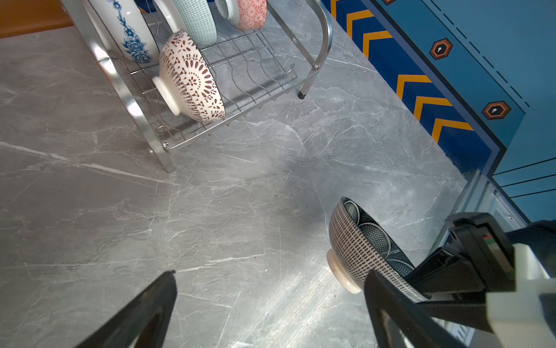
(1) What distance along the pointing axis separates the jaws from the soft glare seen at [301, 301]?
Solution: 122 millimetres
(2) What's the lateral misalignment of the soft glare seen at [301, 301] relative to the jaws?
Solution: right by 45 millimetres
